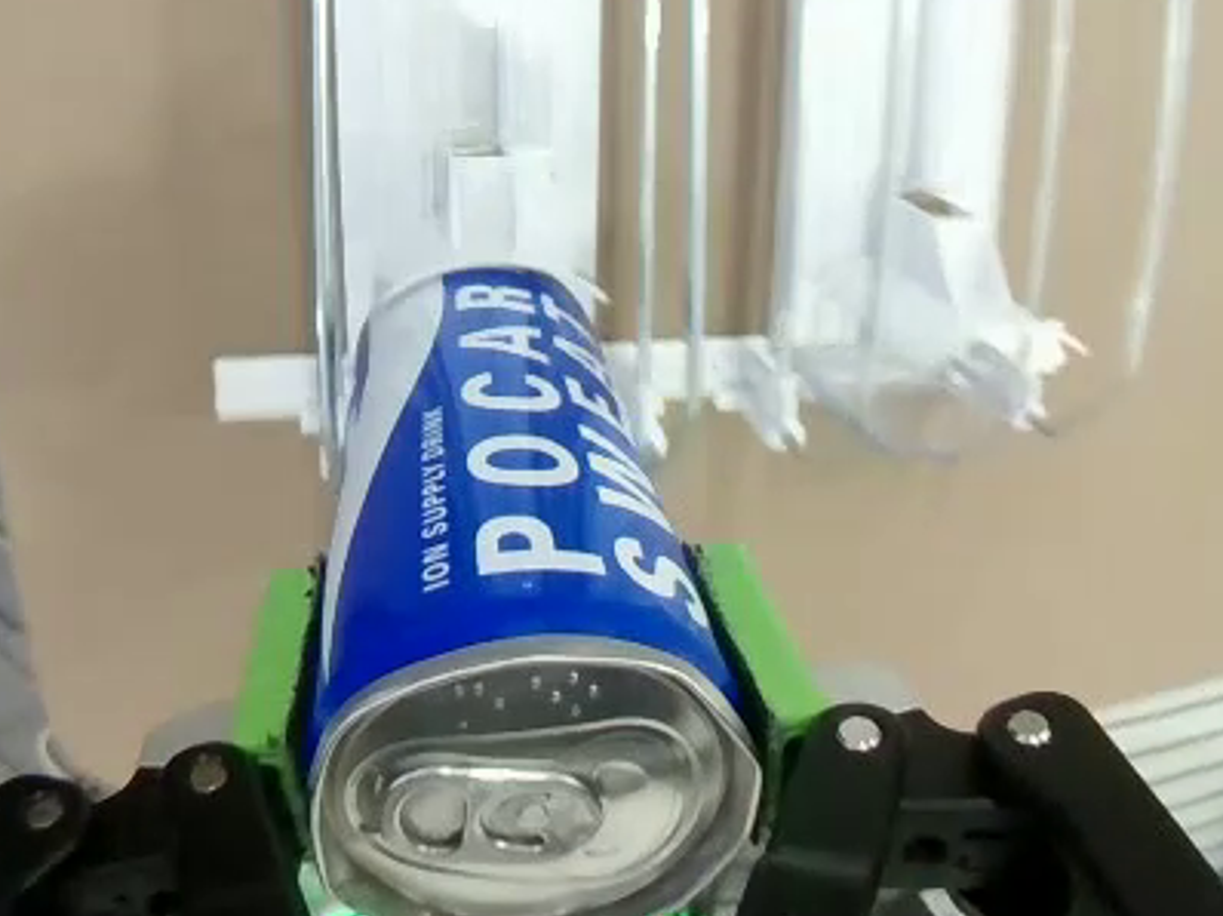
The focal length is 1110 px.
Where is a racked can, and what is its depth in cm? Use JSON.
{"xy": [533, 757], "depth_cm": 10.7}
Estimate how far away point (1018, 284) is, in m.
0.306
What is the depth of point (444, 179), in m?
0.267
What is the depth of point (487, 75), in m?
0.268
